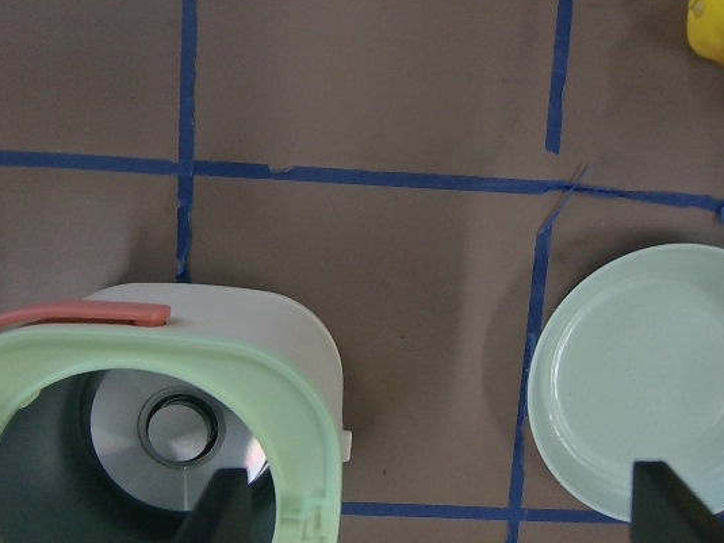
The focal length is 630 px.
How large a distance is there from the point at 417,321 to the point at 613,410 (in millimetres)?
151

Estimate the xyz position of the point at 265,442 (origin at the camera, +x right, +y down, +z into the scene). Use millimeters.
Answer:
(-39, 70, 264)

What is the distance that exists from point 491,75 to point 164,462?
0.325m

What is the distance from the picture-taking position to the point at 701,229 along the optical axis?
425 millimetres

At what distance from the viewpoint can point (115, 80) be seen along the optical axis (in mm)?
411

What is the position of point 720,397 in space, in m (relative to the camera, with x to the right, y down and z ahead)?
(0.253, 0.089, 0.436)

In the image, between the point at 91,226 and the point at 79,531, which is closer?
the point at 79,531

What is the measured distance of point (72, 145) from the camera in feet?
1.374

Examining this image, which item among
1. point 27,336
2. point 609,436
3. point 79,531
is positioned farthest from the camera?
point 609,436

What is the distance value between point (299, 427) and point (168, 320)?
8.8 cm

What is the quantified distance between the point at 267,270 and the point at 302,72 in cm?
13.3

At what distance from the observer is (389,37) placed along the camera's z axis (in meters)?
0.404

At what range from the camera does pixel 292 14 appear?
402mm

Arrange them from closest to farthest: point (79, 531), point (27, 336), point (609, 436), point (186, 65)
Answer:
1. point (27, 336)
2. point (79, 531)
3. point (186, 65)
4. point (609, 436)

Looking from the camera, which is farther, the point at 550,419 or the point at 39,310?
the point at 550,419

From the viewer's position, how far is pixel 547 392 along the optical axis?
426 millimetres

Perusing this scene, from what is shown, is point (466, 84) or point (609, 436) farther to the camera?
point (609, 436)

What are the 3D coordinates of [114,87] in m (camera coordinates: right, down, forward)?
(-0.160, -0.119, 0.412)

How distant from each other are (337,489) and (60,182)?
0.283 m

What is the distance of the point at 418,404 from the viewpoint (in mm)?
447

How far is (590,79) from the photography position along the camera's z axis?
16.04 inches

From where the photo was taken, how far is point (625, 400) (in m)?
0.436

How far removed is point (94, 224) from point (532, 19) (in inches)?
12.59
